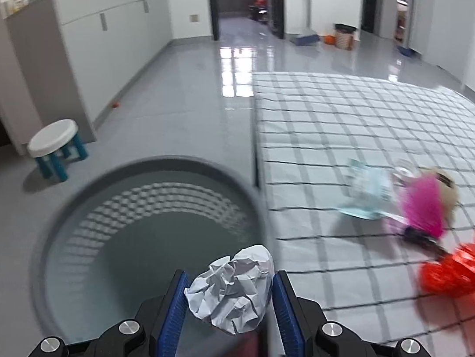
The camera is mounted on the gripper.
Moving the crumpled white paper ball and the pale plastic wrapper only sideways so that one eclipses the other as seen from the camera, which does the eclipsing, the pale plastic wrapper or the crumpled white paper ball? Answer: The crumpled white paper ball.
Counting pixel columns from the left edge, does the pink plastic fan sit in a higher-numbered column than the crumpled white paper ball? Answer: Yes.
Which way would a fan aimed from the crumpled white paper ball at the pale plastic wrapper push the air, right or left as seen by the camera? Answer: Right.
Which direction, left or right, would you tug the pale plastic wrapper to get it farther from the middle of the image? Answer: Right.
To move the pink plastic fan to the centre of the picture, should it be slid left or right? Answer: Left.
